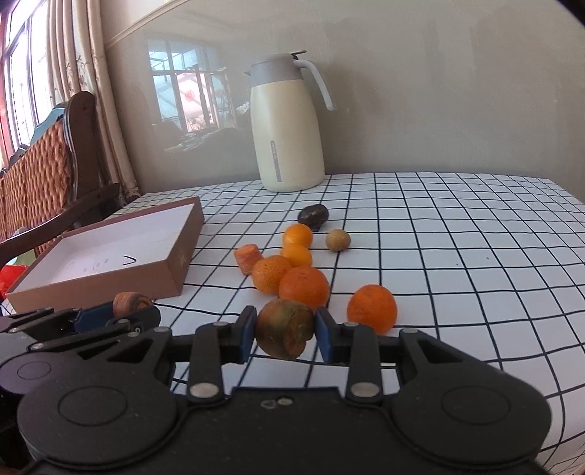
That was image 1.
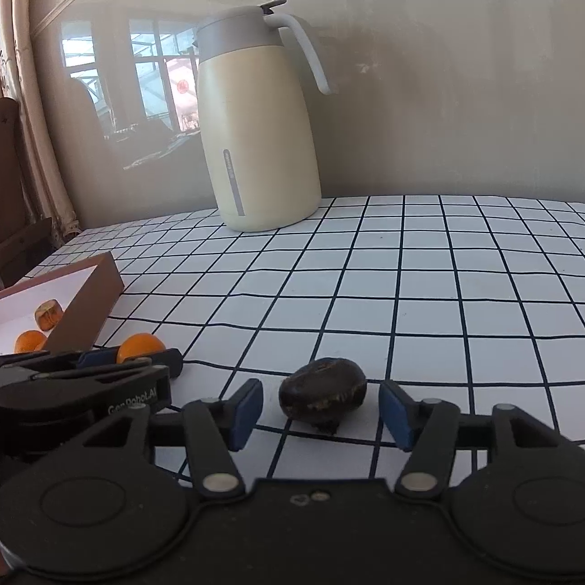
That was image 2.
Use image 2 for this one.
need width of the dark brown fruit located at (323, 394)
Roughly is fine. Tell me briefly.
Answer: 0.03 m or so.
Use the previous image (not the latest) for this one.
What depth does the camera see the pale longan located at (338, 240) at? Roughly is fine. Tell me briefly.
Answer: Somewhere near 0.29 m.
